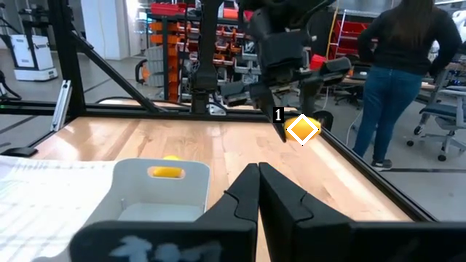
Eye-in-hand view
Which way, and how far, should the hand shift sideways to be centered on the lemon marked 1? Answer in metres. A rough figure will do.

0.08 m right

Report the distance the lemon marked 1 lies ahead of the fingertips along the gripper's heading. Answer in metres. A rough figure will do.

0.19 m

